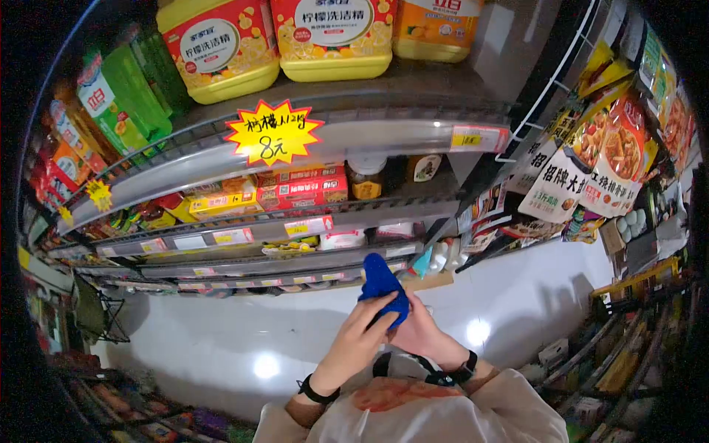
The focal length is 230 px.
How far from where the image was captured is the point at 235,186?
0.336 m

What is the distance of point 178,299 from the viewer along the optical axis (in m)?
1.610

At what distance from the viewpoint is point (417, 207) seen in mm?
490

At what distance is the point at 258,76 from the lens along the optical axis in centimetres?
23.0

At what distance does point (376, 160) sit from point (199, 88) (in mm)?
295

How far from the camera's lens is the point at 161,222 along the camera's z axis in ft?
1.180

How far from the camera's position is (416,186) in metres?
0.466

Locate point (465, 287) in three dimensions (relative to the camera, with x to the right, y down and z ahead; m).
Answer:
(0.750, 0.489, 1.475)

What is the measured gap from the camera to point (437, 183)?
459 mm

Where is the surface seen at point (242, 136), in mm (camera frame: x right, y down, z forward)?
(-131, -91, 213)

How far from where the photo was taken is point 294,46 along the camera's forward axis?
200 mm

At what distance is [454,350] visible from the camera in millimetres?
312

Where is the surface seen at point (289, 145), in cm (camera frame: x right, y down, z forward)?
(-8.0, -8.2, 23.3)
